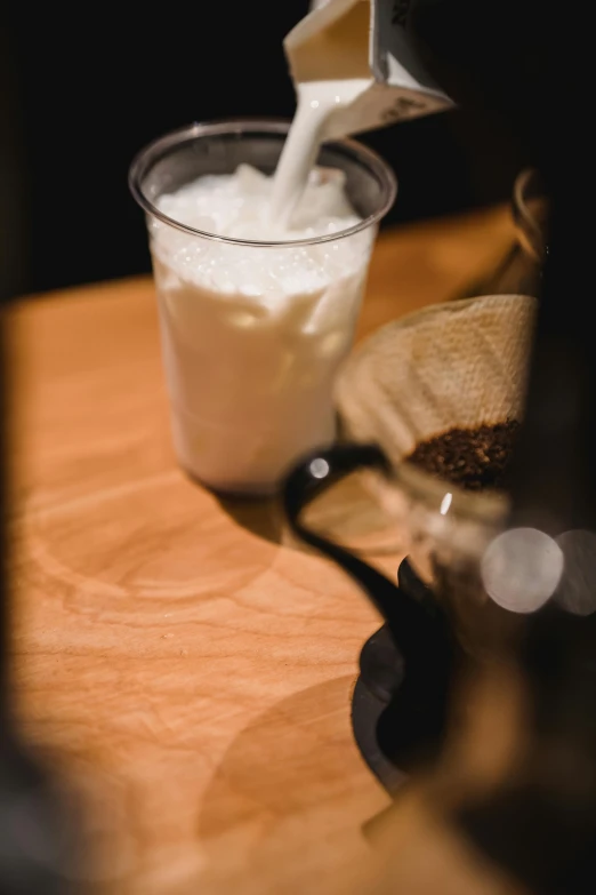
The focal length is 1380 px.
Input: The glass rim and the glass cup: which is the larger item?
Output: the glass cup
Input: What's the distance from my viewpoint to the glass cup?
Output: 43.8 centimeters
